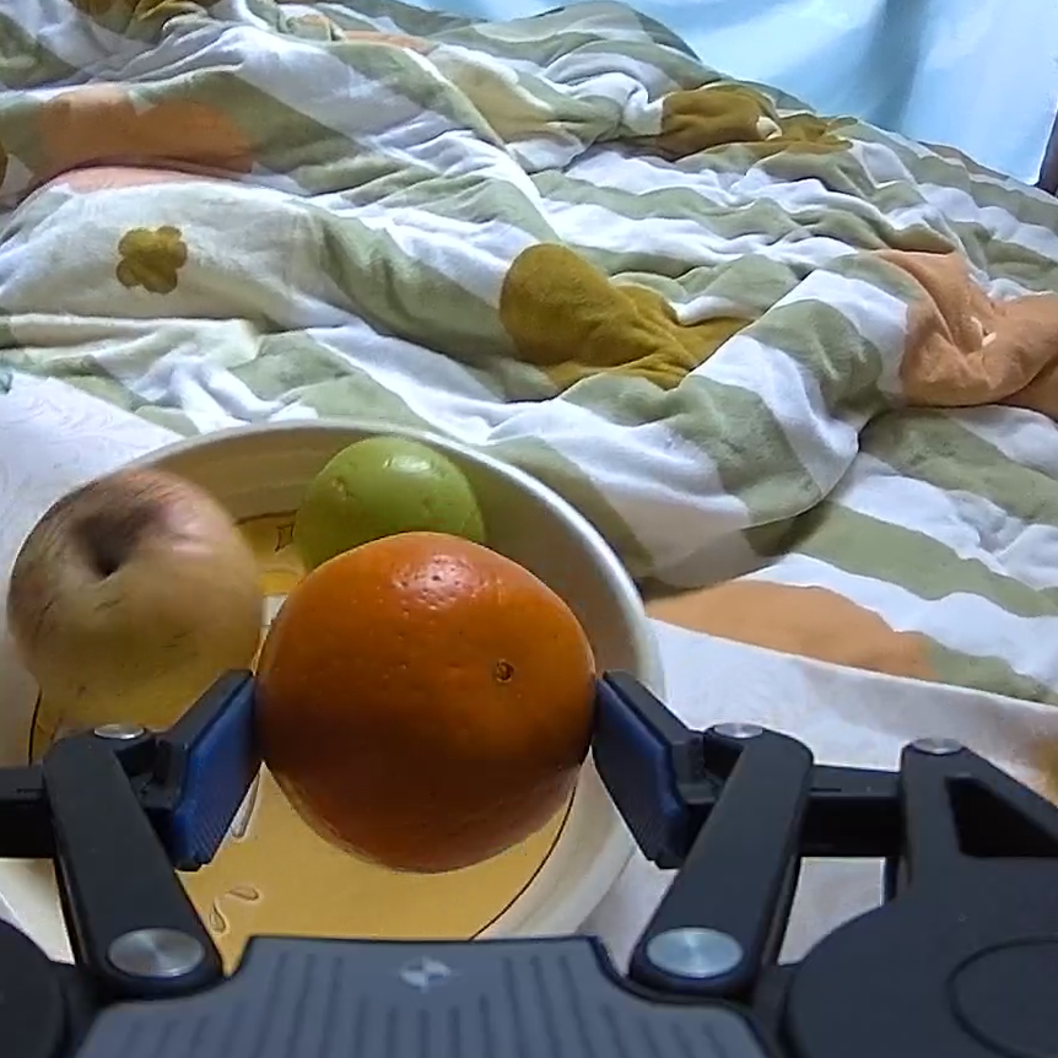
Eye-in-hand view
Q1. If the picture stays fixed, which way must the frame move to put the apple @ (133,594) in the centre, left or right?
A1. Left.

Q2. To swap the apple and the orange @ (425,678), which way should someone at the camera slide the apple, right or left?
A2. Right.

